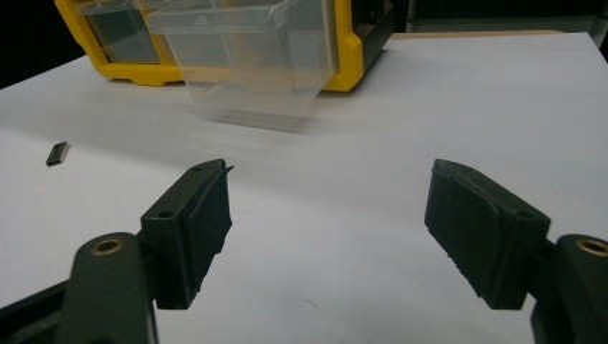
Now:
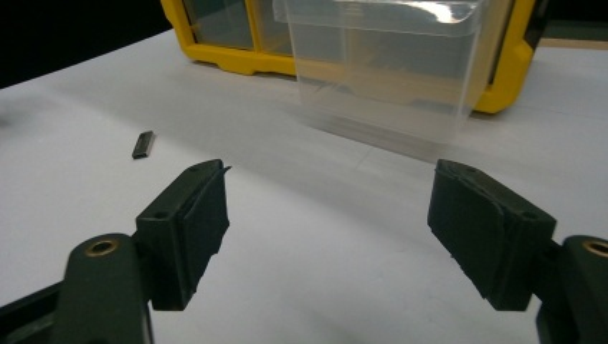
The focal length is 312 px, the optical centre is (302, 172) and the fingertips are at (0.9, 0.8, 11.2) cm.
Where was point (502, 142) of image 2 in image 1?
[352, 112]
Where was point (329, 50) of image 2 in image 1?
[213, 55]
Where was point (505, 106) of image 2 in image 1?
[354, 85]
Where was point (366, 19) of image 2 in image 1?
[211, 25]
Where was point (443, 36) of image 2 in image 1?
[268, 32]
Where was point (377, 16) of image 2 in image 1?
[218, 22]
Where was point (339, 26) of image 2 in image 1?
[205, 33]
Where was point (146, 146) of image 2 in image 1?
[60, 154]
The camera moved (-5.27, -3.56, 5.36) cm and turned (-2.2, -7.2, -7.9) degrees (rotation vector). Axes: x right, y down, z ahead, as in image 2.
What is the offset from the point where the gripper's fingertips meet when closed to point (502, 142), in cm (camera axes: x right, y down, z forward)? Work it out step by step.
Same point in image 1: (352, 112)
Lens distortion: small
With the camera's turn undone = (352, 112) rotated by (2.2, 7.2, 7.9) degrees = (403, 108)
Parallax in x = 403 - 502 = -99 px
Pixels from centre = 403 - 302 = 101 px
Depth = (focal length * move right - pixels from centre * move ahead) / parallax = (312 * (-5.27) - 101 * 5.36) / (-99) = (-1644.24 - 541.36) / (-99) = -2185.6 / (-99) = 22.1 cm
Right of the camera = (x - centre x) * depth / focal length = (502 - 302) * 22.1 / 312 = 14.2 cm
Down from the camera = (y - centre y) * depth / focal length = (142 - 172) * 22.1 / 312 = -2.1 cm
Offset = (right, down, depth) - fingertips = (14.2, -2.1, 22.1) - (0.9, 0.8, 11.2) = (13.3, -2.9, 10.9) cm
If I closed now, would that point be between the fingertips? no
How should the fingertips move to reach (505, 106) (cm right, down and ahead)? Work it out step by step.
Same point in image 1: (354, 85)
Lens distortion: small
With the camera's turn undone = (354, 85) rotated by (2.2, 7.2, 7.9) degrees = (409, 80)
Parallax in x = 409 - 505 = -96 px
Pixels from centre = 409 - 302 = 107 px
Depth = (focal length * move right - pixels from centre * move ahead) / parallax = (312 * (-5.27) - 107 * 5.36) / (-96) = (-1644.24 - 573.52) / (-96) = -2217.76 / (-96) = 23.1 cm
Right of the camera = (x - centre x) * depth / focal length = (505 - 302) * 23.1 / 312 = 15.0 cm
Down from the camera = (y - centre y) * depth / focal length = (106 - 172) * 23.1 / 312 = -4.9 cm
Offset = (right, down, depth) - fingertips = (15.0, -4.9, 23.1) - (0.9, 0.8, 11.2) = (14.1, -5.7, 11.9) cm
If I closed now, would that point be between the fingertips? no
